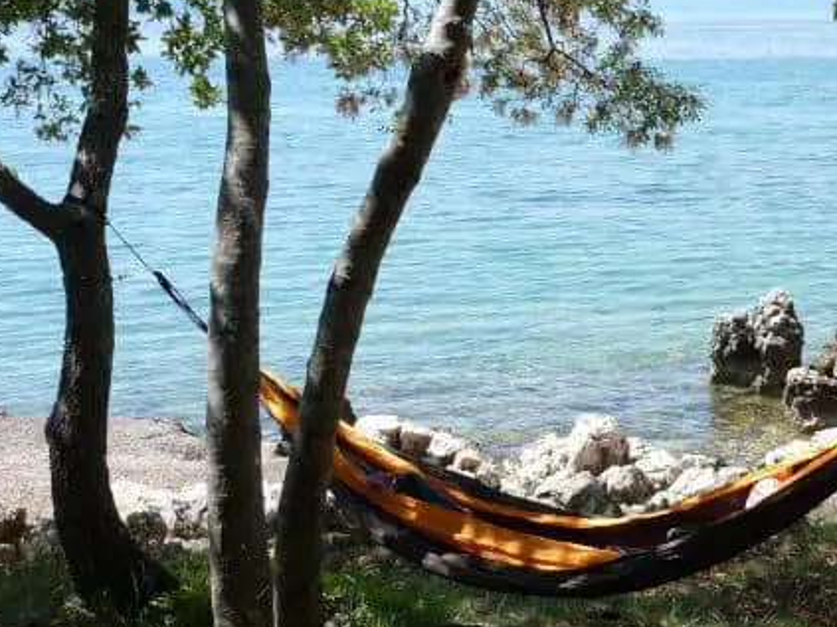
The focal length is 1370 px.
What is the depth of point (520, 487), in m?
6.918
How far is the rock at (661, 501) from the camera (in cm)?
629.9
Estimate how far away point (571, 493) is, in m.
5.855
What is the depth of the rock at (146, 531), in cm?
500.4
